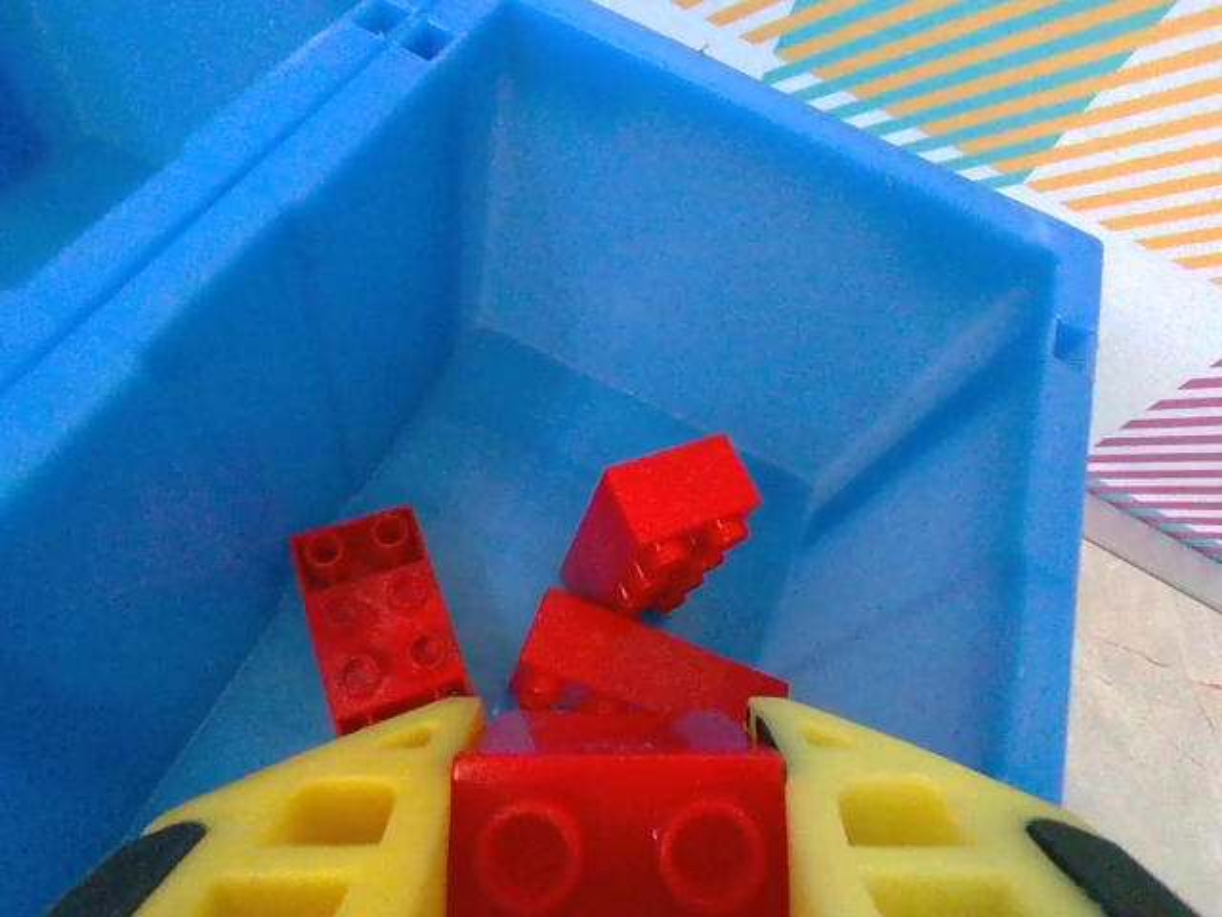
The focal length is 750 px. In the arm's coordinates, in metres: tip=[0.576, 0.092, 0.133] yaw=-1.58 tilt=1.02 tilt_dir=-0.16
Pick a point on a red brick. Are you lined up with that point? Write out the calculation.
Red brick: at (615, 831)
Spot straight below the gripper: (614, 744)
Error right in the image ≈ -0.005 m
Error up in the image ≈ -0.012 m
Image right, in the arm's axes = (cos(yaw), sin(yaw)) = (cos(-1.58), sin(-1.58)) = (-0.009, -1.000)
Image up, in the arm's axes = (-sin(yaw), cos(yaw)) = (1.000, -0.009)
Move = error right · image right + error up · image up = -0.005 · (-0.009, -1.000) + (-0.012) · (1.000, -0.009) = (-0.012, 0.005) m
Goal = tip + move = (0.576, 0.092) + (-0.012, 0.005) = (0.564, 0.097) m
Distance to move = √((-0.012)² + 0.005²) = 0.013 m
Lined up (within 0.02 m)? 0.013 < 0.02, so yes
